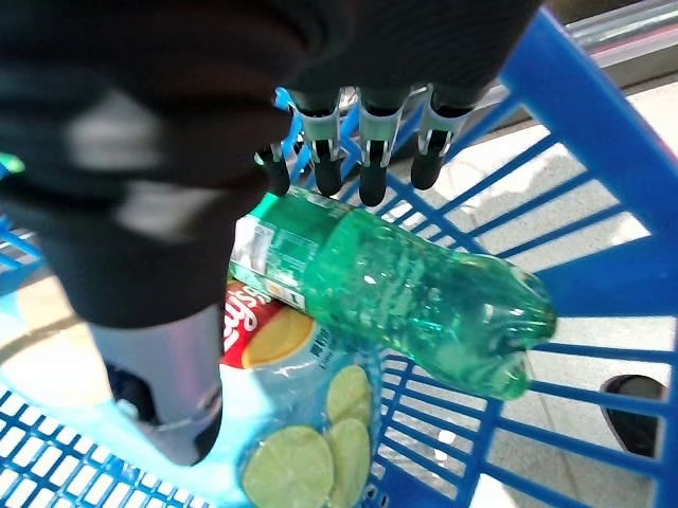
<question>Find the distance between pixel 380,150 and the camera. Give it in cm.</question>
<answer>15.5 cm.</answer>
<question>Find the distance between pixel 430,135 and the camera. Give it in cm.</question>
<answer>14.0 cm.</answer>
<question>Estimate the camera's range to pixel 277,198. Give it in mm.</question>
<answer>161 mm.</answer>
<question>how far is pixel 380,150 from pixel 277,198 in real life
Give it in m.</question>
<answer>0.054 m.</answer>
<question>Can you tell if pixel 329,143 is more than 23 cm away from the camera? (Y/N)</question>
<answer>N.</answer>
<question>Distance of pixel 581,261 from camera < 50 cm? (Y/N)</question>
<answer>Y.</answer>
